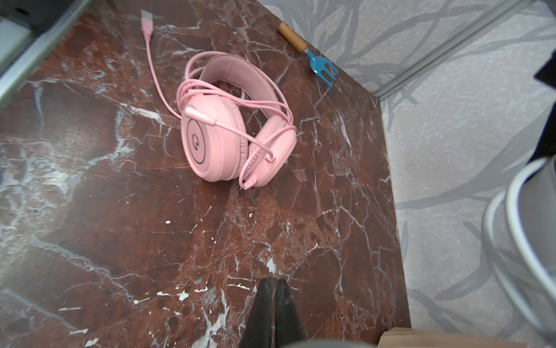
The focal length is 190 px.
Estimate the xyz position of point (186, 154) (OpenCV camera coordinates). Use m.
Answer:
(-0.114, -0.027, 0.267)

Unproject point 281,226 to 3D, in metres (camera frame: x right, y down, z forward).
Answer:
(0.018, 0.080, 0.328)

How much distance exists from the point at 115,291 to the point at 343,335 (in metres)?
0.341

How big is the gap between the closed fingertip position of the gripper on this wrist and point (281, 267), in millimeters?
230

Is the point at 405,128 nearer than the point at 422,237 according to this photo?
No

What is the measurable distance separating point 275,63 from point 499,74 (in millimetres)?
525

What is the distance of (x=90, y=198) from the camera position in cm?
21.3

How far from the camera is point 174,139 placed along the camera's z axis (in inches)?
10.94

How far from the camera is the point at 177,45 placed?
32.5 centimetres

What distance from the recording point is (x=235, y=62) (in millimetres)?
324

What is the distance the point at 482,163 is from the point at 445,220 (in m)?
0.140

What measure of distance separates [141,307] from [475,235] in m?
0.609

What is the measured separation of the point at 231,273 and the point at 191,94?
0.728 ft

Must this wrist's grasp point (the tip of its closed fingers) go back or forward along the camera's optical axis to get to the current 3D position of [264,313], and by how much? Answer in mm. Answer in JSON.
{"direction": "back", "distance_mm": 25}

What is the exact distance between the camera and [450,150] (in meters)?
0.497

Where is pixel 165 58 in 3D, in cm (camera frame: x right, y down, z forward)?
(-16.5, -17.1, 30.6)

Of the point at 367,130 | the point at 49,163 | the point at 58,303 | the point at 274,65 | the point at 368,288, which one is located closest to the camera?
the point at 58,303

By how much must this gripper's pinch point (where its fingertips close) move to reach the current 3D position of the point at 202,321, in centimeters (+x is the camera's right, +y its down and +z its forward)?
(-8.0, 11.2, 13.9)

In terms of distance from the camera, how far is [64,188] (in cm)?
20.4

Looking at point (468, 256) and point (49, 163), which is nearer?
point (49, 163)

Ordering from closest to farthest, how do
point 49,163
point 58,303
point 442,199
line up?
point 58,303, point 49,163, point 442,199

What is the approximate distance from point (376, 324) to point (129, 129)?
0.517 metres

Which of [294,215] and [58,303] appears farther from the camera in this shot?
[294,215]

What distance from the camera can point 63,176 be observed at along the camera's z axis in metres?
0.207

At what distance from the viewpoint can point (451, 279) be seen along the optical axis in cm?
42.5

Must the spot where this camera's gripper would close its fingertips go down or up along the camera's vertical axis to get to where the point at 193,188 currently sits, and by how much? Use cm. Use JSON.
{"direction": "up", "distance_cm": 3.3}

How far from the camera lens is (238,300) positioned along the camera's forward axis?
26.1cm
